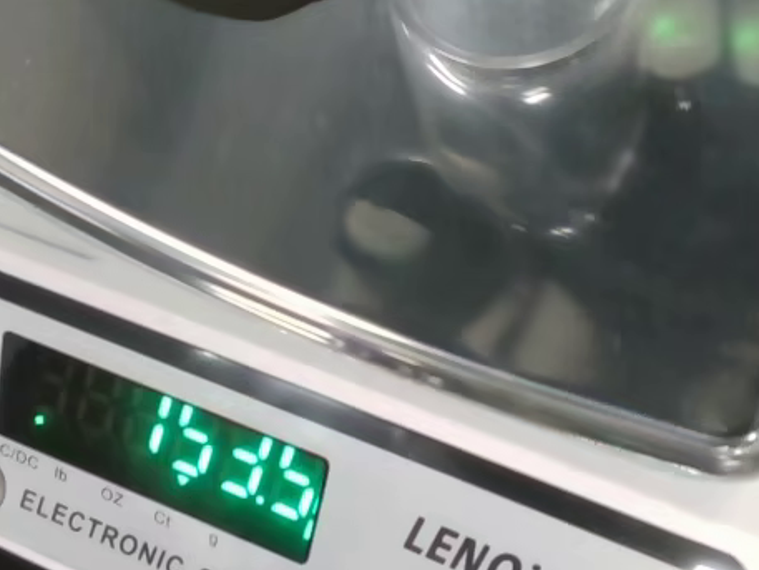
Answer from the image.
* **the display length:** 77 mm
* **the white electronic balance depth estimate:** 188 mm
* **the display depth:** 207 mm
